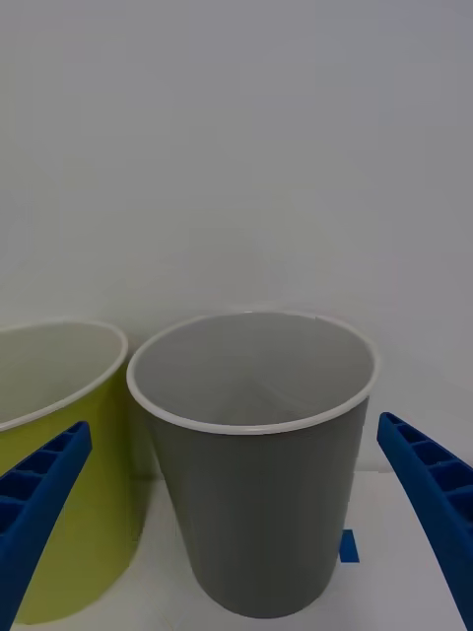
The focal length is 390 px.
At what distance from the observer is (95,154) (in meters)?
0.368

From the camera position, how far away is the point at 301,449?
25.0 cm

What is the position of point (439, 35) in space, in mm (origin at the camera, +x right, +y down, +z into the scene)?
(177, -241, 326)

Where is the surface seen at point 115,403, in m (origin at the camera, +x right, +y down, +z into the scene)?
(-0.101, 0.074, 0.336)

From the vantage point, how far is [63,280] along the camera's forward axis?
416 mm

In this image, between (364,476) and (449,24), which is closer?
(449,24)

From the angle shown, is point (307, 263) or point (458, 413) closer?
point (307, 263)

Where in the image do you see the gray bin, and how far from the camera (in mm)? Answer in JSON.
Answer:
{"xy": [251, 444], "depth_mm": 242}

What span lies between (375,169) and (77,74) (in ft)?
0.948

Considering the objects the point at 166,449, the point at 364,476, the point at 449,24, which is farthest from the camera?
the point at 364,476

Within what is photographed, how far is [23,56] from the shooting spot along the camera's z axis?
344 mm

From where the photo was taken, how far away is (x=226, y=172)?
37.1 centimetres

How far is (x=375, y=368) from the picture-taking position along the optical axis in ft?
0.959

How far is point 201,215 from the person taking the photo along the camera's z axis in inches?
15.23

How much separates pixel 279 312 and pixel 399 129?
206 mm

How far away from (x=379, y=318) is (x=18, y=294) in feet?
1.306

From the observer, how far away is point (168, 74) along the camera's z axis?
1.132 feet

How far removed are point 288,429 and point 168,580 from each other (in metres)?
0.260
